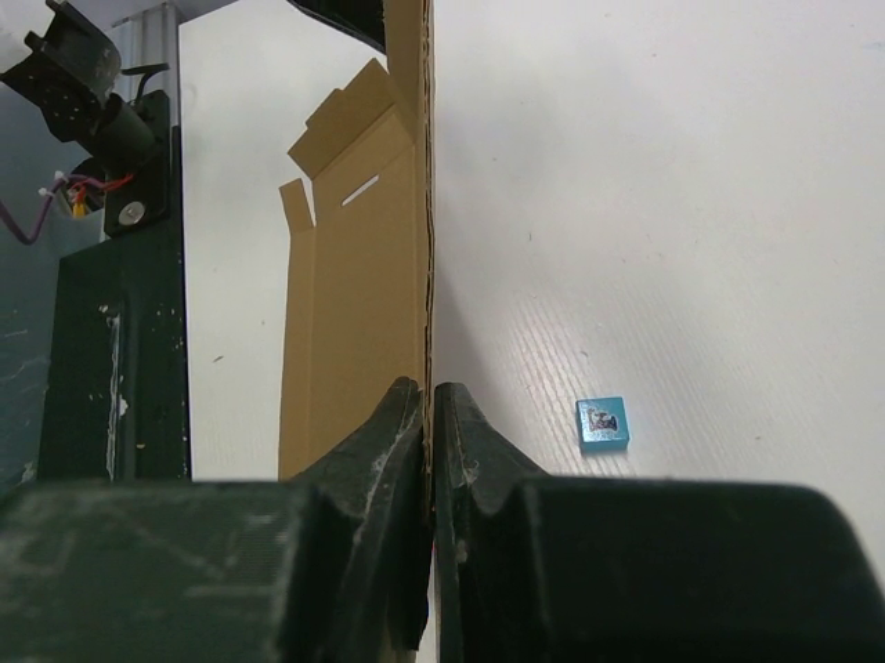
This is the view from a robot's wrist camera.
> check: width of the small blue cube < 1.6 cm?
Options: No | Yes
No
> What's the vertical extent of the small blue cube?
1.8 cm
